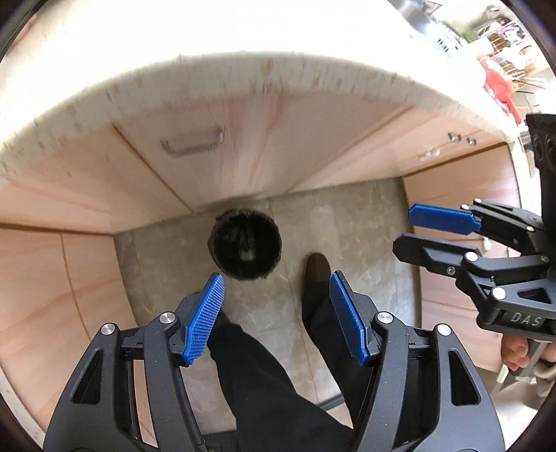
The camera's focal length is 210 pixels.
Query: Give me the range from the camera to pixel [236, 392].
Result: Depth: 33.7cm.
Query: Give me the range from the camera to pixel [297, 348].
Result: Depth: 83.9cm.
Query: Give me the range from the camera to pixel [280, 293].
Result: Depth: 84.2cm.
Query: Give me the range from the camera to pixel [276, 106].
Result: Depth: 19.0cm.
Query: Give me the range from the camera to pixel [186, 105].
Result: Depth: 15.0cm.
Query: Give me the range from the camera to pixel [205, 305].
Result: Depth: 9.2cm.
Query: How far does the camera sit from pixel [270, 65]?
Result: The camera is 10.8cm from pixel [270, 65].
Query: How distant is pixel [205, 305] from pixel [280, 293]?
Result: I'd say 78.8cm.
